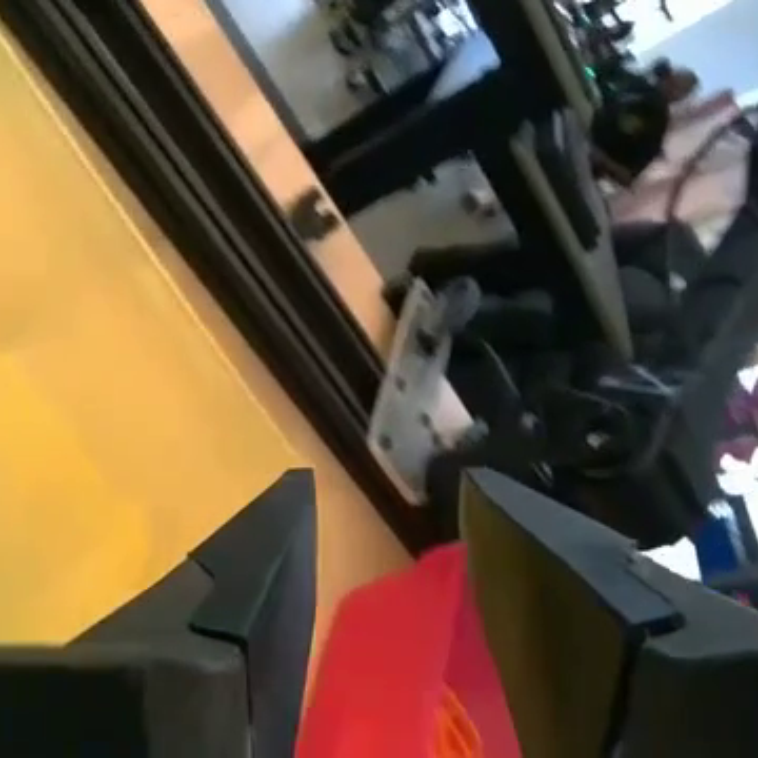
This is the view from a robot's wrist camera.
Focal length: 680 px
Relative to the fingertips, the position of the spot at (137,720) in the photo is lower.
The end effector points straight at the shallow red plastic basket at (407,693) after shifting 2.1 cm right and 13.7 cm down.
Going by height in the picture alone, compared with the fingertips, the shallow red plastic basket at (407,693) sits lower.
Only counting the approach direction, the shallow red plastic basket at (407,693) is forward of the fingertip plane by 10.0 cm.
